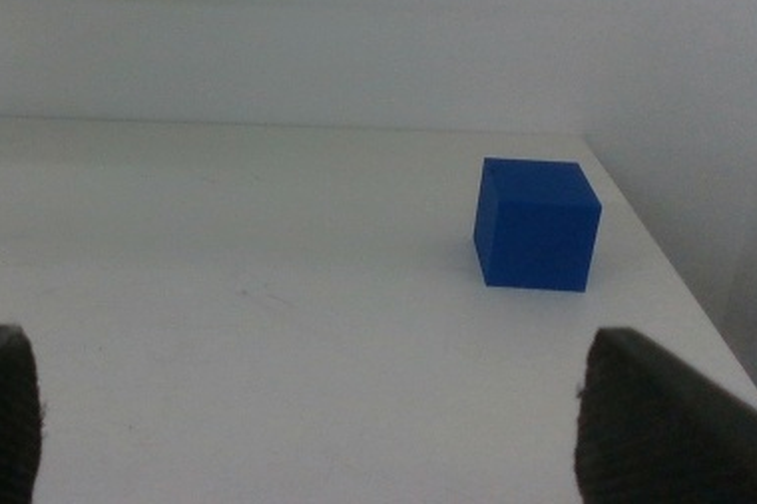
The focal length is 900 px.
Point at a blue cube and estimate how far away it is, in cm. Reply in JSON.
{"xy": [538, 212], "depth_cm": 46.3}
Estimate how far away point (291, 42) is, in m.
0.666
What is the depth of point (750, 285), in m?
0.716
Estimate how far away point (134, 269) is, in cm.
48.7
